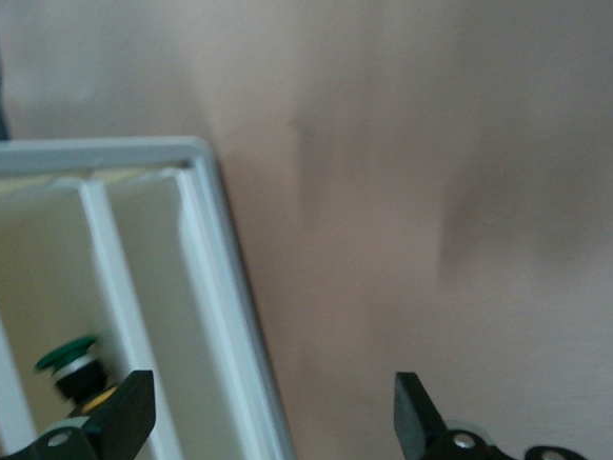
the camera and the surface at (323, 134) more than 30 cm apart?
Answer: no
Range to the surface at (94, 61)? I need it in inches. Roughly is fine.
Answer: Depth: 15 in.
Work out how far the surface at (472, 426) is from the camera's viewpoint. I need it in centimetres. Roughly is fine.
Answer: Roughly 21 cm from the viewpoint.
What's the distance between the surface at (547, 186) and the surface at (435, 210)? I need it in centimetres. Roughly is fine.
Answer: ~5 cm
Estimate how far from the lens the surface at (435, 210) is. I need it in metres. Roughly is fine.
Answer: Maybe 0.20 m.
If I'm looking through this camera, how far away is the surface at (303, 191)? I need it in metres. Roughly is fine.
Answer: Estimated at 0.25 m.
